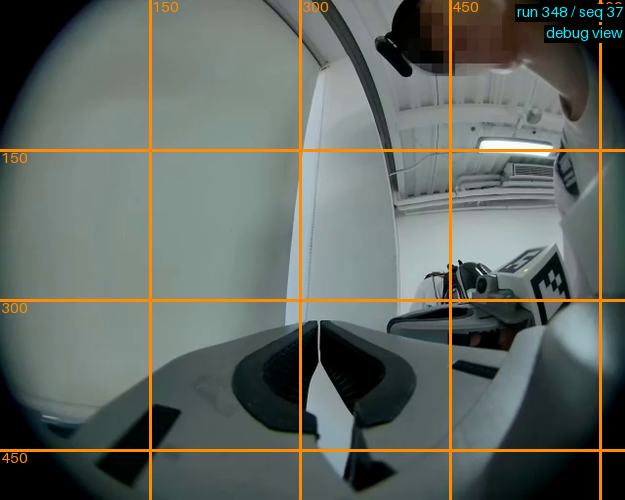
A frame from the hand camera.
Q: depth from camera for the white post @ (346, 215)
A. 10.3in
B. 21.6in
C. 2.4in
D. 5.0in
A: A.
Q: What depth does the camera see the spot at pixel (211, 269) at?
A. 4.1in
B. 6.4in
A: B.
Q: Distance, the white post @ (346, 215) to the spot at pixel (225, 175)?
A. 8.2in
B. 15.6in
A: A.
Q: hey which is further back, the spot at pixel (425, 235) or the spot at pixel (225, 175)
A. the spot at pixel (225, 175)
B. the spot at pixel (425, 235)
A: B.
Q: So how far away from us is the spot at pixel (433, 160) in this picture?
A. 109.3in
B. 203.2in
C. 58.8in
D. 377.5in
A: C.
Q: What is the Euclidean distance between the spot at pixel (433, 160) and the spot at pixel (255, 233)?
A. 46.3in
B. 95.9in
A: B.
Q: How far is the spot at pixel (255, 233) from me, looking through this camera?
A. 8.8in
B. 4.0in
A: A.
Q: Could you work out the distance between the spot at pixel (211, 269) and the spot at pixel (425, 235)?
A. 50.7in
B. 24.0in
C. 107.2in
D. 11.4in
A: C.
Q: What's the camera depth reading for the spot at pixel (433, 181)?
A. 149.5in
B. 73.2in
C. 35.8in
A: B.
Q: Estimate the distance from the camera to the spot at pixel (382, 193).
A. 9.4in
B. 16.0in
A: A.
